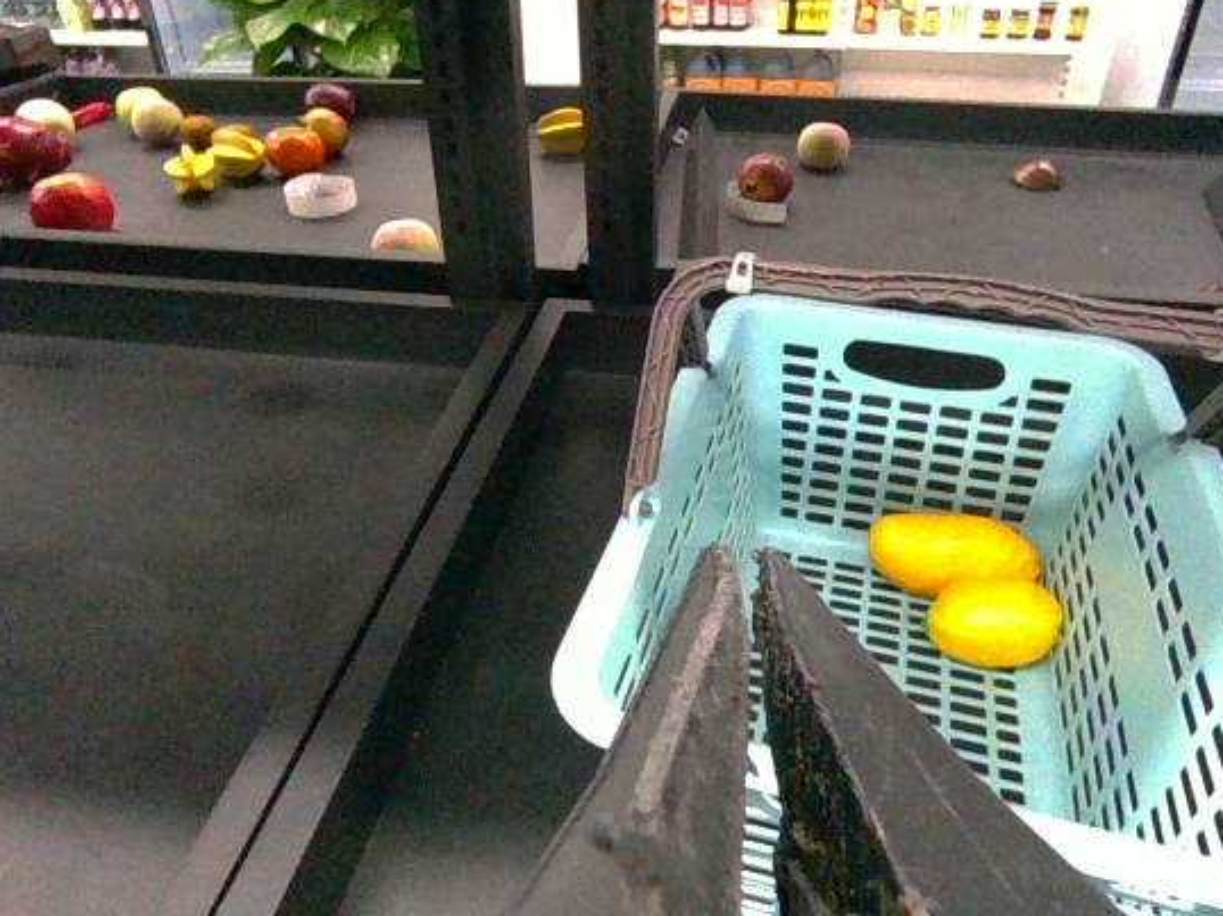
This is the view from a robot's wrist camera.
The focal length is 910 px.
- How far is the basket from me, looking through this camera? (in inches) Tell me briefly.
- Roughly 25.5 inches from the viewpoint.
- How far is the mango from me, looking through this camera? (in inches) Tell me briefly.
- Roughly 24.5 inches from the viewpoint.
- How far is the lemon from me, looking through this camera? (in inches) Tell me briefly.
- Roughly 22.9 inches from the viewpoint.
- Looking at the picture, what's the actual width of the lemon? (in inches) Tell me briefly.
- Something like 2.2 inches.
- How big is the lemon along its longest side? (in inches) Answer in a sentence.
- My estimate is 3.3 inches.
